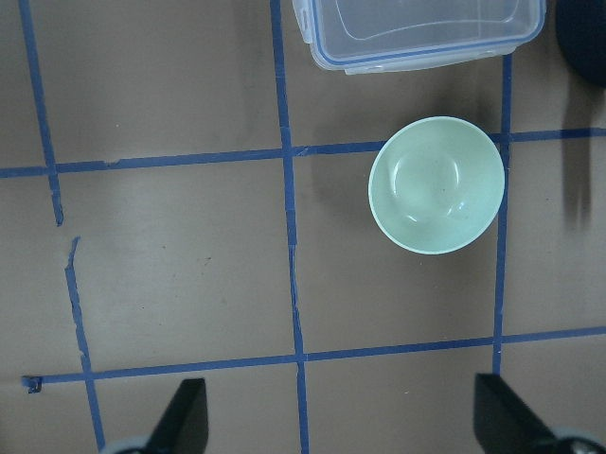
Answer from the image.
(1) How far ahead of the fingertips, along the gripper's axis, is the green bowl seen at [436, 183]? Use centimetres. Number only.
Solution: 33.3
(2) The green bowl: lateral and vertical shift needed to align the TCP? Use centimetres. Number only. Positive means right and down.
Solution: (+13.2, -6.9)
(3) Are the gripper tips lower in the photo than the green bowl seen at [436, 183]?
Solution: yes
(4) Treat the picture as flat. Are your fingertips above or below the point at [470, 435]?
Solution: above
